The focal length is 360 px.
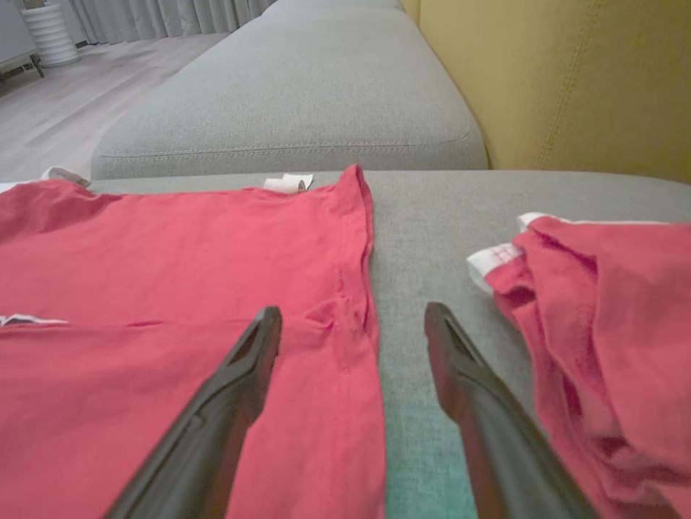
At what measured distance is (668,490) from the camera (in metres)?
0.075

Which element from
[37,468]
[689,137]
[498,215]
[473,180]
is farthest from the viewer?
[689,137]

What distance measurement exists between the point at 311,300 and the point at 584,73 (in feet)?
1.180

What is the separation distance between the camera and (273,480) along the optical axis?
0.111 meters

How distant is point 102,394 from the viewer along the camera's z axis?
141mm

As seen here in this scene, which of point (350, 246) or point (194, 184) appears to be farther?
point (194, 184)

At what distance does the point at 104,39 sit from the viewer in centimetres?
316.2

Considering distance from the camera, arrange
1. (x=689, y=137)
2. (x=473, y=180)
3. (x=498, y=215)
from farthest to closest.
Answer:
(x=689, y=137) → (x=473, y=180) → (x=498, y=215)

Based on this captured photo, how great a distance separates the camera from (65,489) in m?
0.115

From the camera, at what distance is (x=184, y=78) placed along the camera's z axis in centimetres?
61.3

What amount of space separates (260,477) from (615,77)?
435 millimetres

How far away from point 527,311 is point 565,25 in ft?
1.182

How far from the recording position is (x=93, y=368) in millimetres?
150

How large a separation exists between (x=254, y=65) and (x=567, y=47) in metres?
0.471

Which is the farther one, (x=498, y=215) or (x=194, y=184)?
(x=194, y=184)

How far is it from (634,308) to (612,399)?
3.7 centimetres

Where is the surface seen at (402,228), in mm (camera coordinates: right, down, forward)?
(36, -20, 227)

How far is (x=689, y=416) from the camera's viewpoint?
87mm

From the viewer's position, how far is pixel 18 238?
0.768 ft

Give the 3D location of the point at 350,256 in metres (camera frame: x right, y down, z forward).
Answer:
(0.003, -0.001, 0.194)

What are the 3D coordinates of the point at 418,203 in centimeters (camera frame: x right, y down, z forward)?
(5.2, -3.9, 25.4)

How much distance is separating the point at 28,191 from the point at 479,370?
11.99 inches

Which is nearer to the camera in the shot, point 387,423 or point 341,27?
point 387,423
